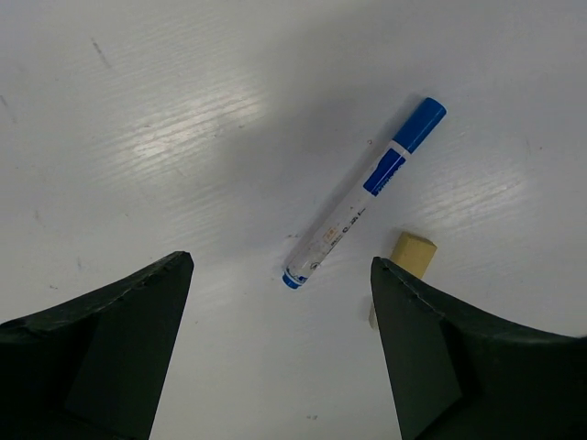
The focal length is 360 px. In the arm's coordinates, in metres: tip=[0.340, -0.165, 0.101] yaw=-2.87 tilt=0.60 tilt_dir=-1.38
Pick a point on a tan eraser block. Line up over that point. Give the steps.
Tan eraser block: at (413, 254)
Going straight down, the gripper lands at: (277, 211)
Offset right in the image ≈ 0.089 m
Offset up in the image ≈ -0.027 m
Image right, in the arm's axes = (cos(yaw), sin(yaw)) = (cos(-2.87), sin(-2.87)) = (-0.963, -0.268)
Image up, in the arm's axes = (-sin(yaw), cos(yaw)) = (0.268, -0.963)
Move = offset right · image right + offset up · image up = 0.089 · (-0.963, -0.268) + (-0.027) · (0.268, -0.963) = (-0.093, 0.002) m
New position = tip + move = (0.340, -0.165) + (-0.093, 0.002) = (0.247, -0.163) m
Distance to move = √((-0.093)² + 0.002²) = 0.093 m
Lined up before moving (within 0.02 m)? 0.093 ≥ 0.02, so no
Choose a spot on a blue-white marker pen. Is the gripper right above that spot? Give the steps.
Blue-white marker pen: at (428, 114)
Going straight down, the gripper lands at: (277, 211)
Offset right in the image ≈ 0.087 m
Offset up in the image ≈ 0.061 m
Image right, in the arm's axes = (cos(yaw), sin(yaw)) = (cos(-2.87), sin(-2.87)) = (-0.963, -0.268)
Image up, in the arm's axes = (-sin(yaw), cos(yaw)) = (0.268, -0.963)
Move = offset right · image right + offset up · image up = 0.087 · (-0.963, -0.268) + 0.061 · (0.268, -0.963) = (-0.067, -0.082) m
New position = tip + move = (0.340, -0.165) + (-0.067, -0.082) = (0.273, -0.247) m
Distance to move = √((-0.067)² + (-0.082)²) = 0.106 m
Lined up (within 0.02 m)? 0.106 ≥ 0.02, so no
